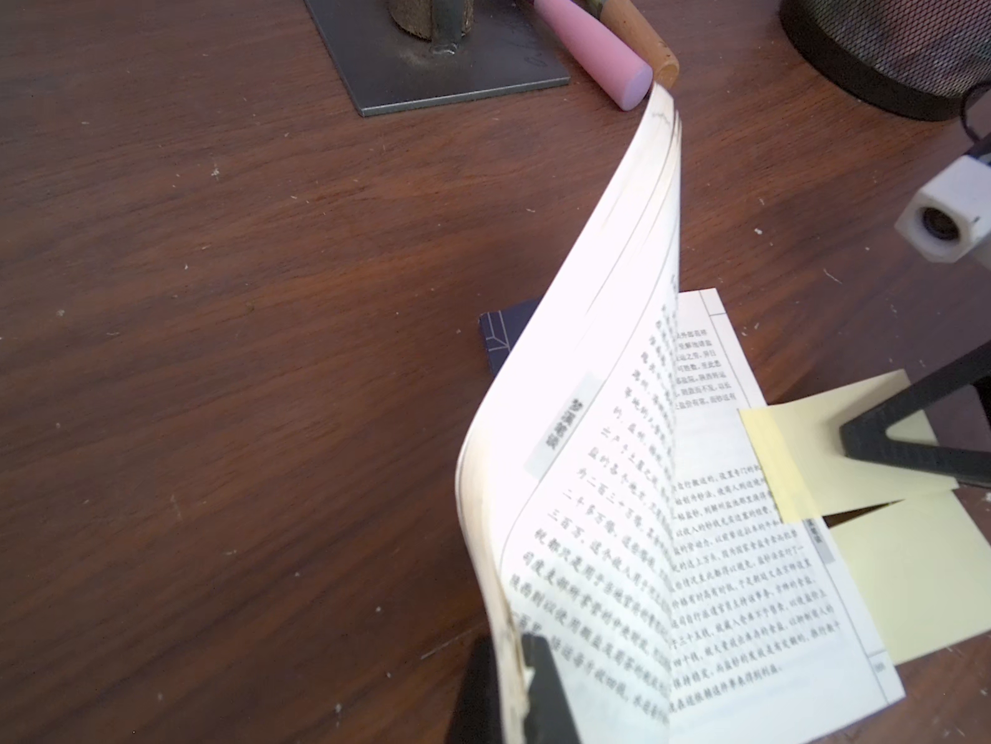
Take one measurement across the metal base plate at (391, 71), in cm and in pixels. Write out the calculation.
Physical span ≈ 14.3 cm
Edges: (332, 58), (556, 58)
Apparent span = 556 - 332 = 224 px
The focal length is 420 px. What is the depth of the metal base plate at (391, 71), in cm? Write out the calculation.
Depth = focal length · physical span / apparent span = 420 · 14.3 / 224 = 26.8 cm
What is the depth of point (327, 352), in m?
0.18
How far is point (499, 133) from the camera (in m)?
0.25
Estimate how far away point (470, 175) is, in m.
0.23
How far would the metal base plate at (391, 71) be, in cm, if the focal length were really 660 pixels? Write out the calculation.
Depth = focal length · physical span / apparent span = 660 · 14.3 / 224 = 42.1 cm
